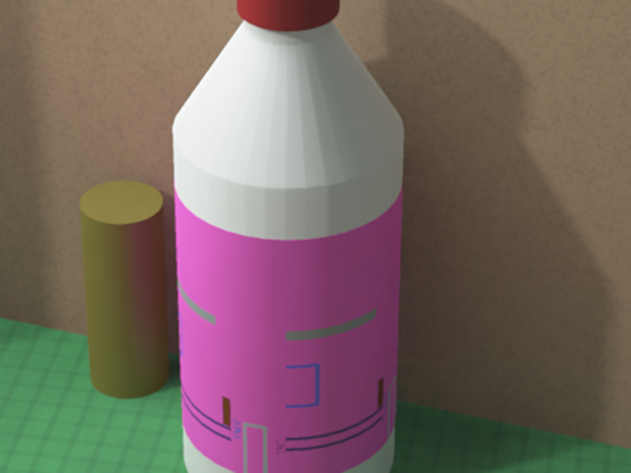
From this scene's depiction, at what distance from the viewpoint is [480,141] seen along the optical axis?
0.705 m

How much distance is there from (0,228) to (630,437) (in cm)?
22.8

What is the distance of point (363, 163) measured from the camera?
0.658 m

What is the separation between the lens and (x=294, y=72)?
2.133ft

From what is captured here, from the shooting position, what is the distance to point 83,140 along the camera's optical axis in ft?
2.480

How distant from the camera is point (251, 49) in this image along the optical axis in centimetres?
65.4

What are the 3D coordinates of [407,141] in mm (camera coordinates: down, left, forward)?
(-30, -29, 714)

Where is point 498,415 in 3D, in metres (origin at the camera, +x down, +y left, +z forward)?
(0.060, -0.061, 0.759)

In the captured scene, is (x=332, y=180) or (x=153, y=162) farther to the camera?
(x=153, y=162)

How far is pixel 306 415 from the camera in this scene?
0.695m

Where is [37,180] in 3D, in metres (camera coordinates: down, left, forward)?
(-0.019, 0.094, 0.771)

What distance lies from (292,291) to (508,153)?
0.086 meters

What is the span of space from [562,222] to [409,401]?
0.311 ft

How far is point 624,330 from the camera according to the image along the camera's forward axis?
2.376ft

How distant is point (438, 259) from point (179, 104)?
0.098 meters

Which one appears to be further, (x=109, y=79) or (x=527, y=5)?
(x=109, y=79)

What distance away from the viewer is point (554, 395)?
747 millimetres

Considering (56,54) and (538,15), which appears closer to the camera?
(538,15)

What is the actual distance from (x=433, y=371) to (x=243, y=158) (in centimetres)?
13.9

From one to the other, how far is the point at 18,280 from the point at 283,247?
16.6 centimetres

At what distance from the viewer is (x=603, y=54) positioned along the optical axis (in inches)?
26.59
